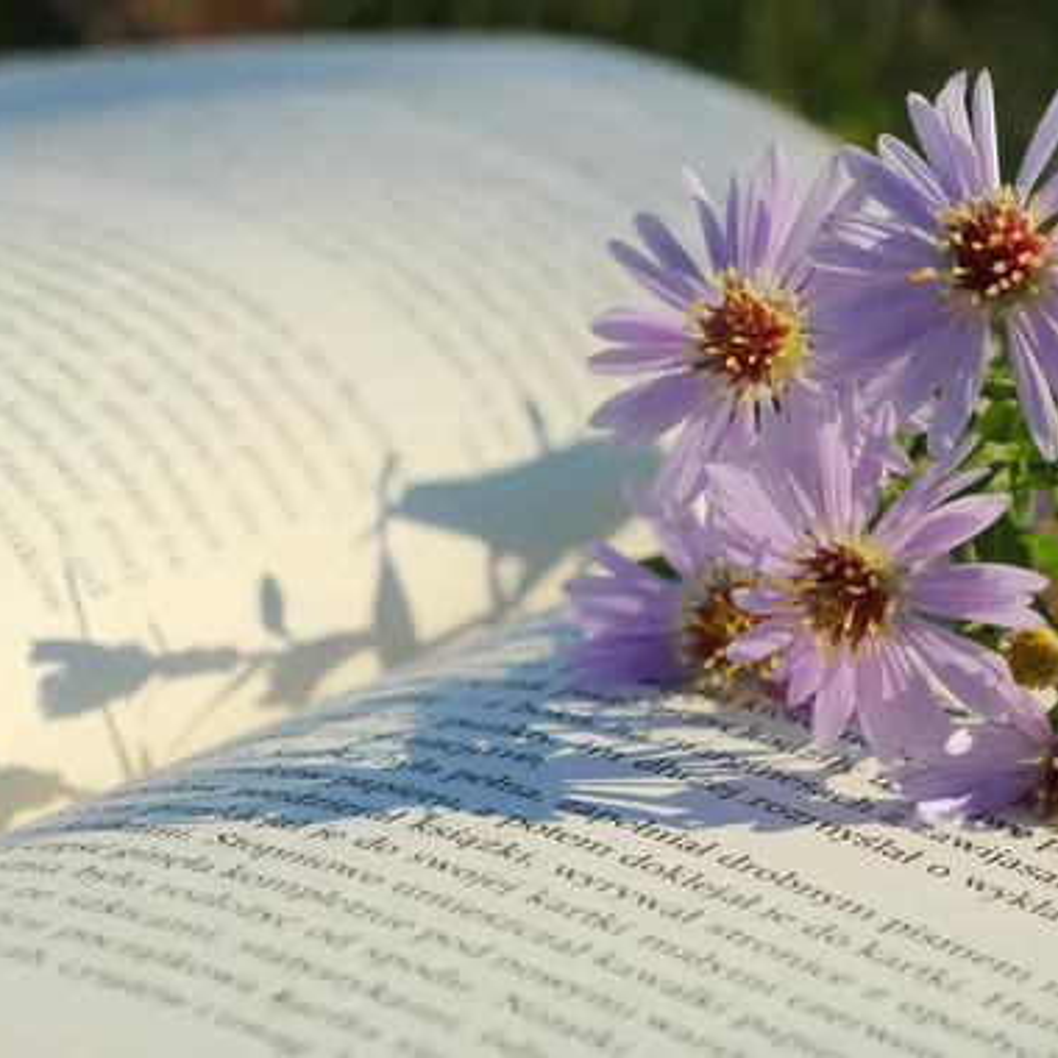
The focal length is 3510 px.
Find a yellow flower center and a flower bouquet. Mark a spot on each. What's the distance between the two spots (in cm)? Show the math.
Yellow flower center: pixel (750, 335), depth ≈ 32.0 cm
Flower bouquet: pixel (992, 483), depth ≈ 32.2 cm
Difference across the image ≈ 2.6 cm
Depth difference = 32.2 − 32.0 = 0.2 cm
Straight-line distance = √(difference across the image² + depth difference²) = √(2.6² + 0.2²) = 2.6 cm
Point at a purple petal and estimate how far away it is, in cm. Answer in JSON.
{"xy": [978, 594], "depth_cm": 31.1}
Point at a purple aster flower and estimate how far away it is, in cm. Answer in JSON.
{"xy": [1003, 268], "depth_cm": 30.6}
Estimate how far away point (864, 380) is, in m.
0.31
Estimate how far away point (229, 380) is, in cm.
40.5
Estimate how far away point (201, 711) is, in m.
0.37
